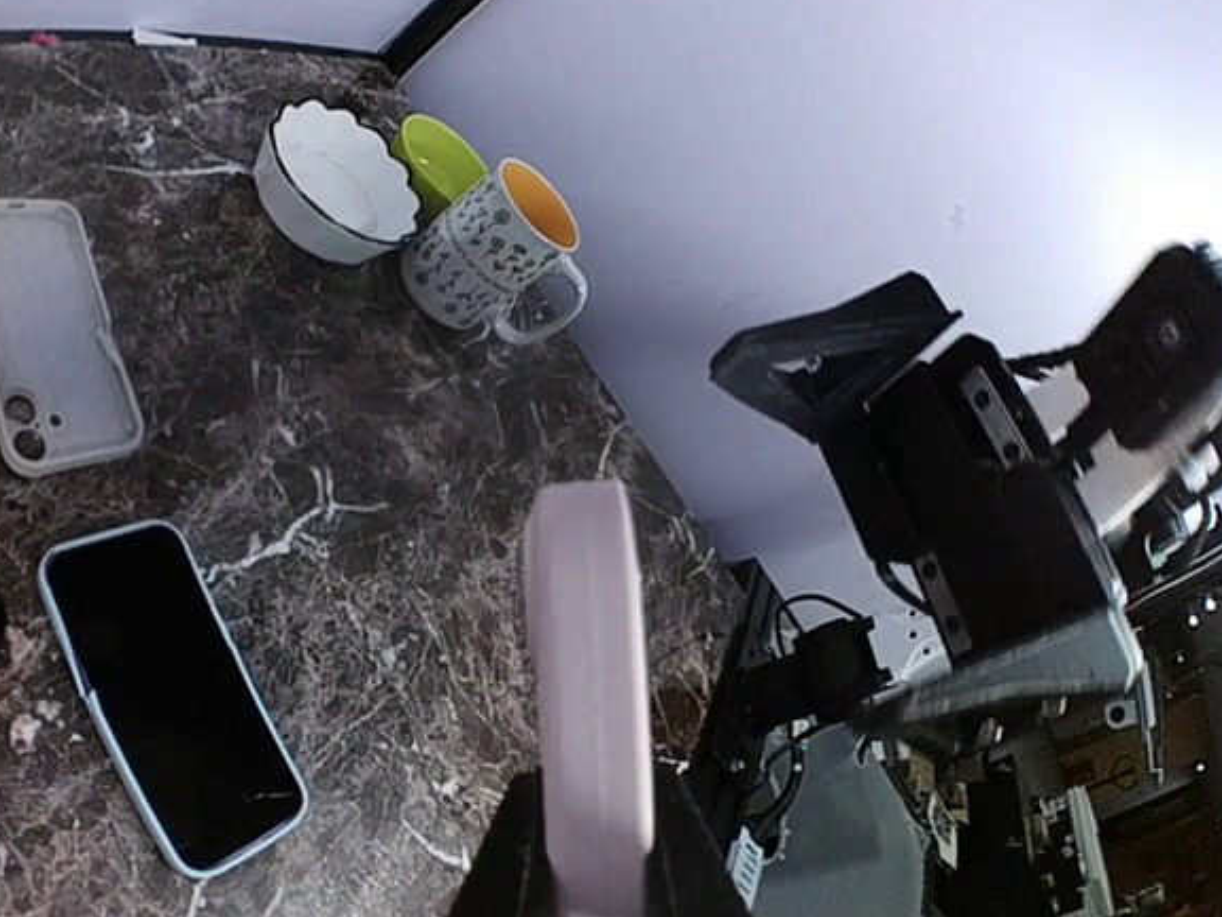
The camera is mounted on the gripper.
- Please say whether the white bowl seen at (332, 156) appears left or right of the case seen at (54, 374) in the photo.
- right
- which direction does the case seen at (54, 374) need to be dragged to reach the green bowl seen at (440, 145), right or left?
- right
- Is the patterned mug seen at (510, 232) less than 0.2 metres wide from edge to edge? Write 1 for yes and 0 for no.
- 1
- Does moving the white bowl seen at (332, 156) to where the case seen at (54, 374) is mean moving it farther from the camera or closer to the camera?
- closer
